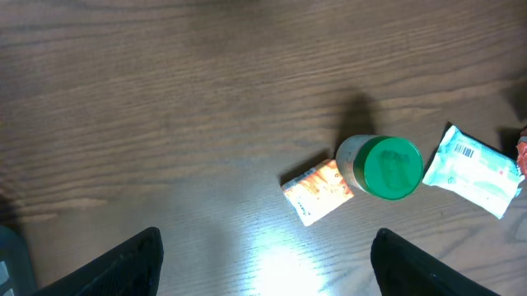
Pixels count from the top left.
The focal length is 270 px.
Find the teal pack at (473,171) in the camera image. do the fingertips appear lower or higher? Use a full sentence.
The fingertips are lower in the camera image.
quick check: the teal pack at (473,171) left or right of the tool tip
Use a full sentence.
With respect to the fingers, the teal pack at (473,171) is located on the right.
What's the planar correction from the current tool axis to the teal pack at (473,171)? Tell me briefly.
You'd move 27.5 centimeters to the right and 11.0 centimeters down.
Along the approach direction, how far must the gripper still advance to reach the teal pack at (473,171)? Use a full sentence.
Along the gripper's pointing direction, the teal pack at (473,171) lies ahead of the fingertips by 23.2 centimeters.
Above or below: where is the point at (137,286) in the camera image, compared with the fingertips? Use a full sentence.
In the camera image, the point at (137,286) is below the fingertips.
